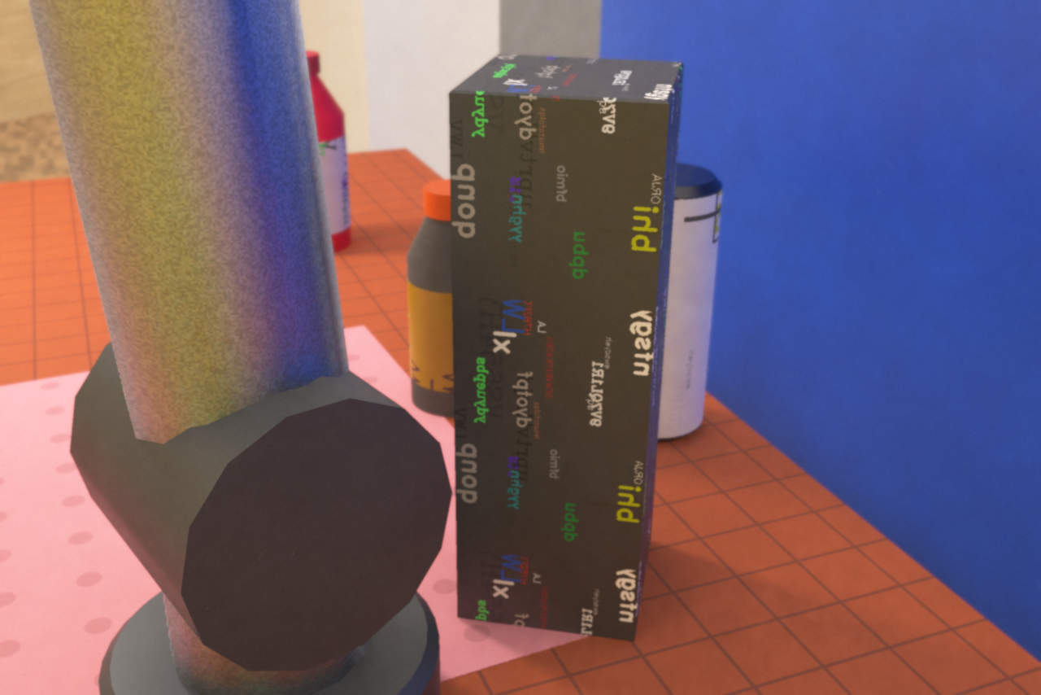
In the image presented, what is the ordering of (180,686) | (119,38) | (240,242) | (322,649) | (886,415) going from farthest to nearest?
(886,415) > (180,686) > (322,649) > (240,242) > (119,38)

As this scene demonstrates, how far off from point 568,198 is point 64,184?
2.486 ft

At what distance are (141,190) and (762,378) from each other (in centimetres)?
75.9

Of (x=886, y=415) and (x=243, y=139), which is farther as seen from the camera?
(x=886, y=415)

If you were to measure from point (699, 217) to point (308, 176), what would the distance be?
26.4 centimetres

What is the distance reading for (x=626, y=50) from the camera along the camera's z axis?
43.54 inches

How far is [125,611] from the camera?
43.6 centimetres

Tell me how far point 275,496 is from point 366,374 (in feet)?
1.119

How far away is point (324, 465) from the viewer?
300 mm

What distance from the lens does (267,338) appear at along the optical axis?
0.958 feet

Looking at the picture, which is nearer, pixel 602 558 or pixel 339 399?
pixel 339 399

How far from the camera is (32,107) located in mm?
3879

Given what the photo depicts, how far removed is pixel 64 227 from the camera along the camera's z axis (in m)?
0.871

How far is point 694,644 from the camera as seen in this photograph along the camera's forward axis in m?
0.422

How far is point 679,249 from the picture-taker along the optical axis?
51.8 cm

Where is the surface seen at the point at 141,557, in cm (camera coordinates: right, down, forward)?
(-11.0, 6.1, 32.1)

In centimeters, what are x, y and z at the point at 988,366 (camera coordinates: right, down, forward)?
(30.0, 1.2, 71.2)
